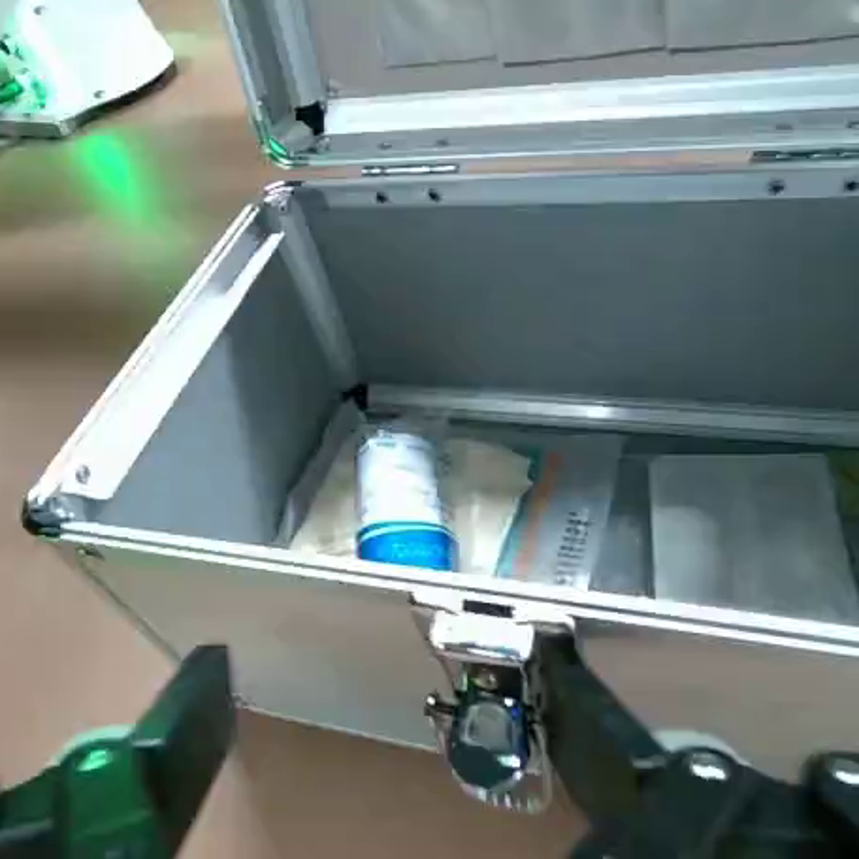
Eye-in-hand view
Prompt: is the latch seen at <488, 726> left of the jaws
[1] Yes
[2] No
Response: [2]

